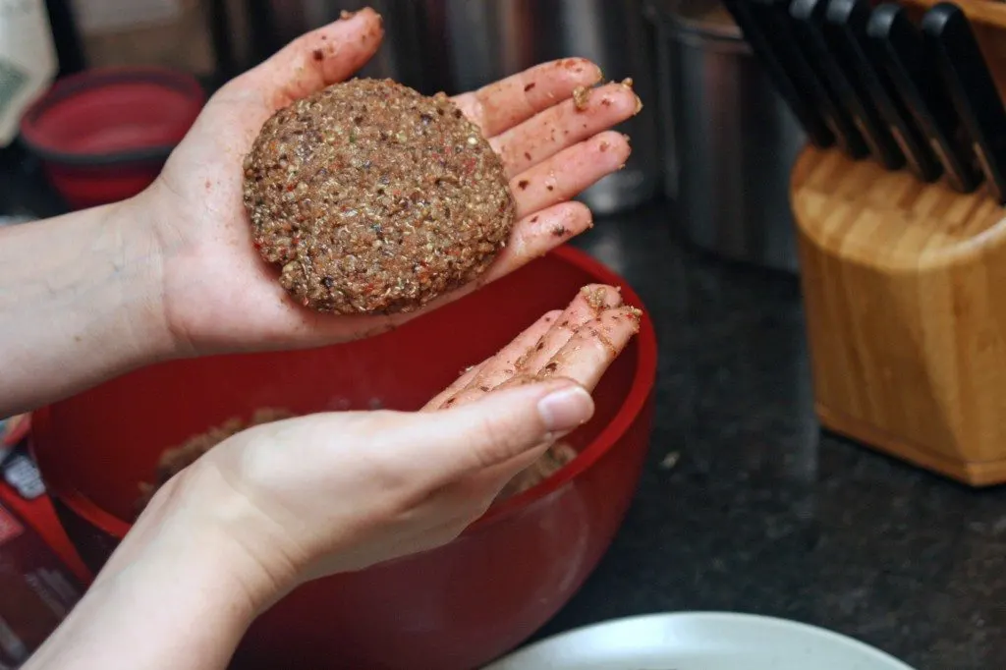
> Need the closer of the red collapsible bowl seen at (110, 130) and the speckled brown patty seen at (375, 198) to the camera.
speckled brown patty
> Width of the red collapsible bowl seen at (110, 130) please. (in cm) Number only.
8.7
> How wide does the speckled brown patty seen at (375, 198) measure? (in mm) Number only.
100
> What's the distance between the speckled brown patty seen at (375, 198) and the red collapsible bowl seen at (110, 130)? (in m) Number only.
0.299
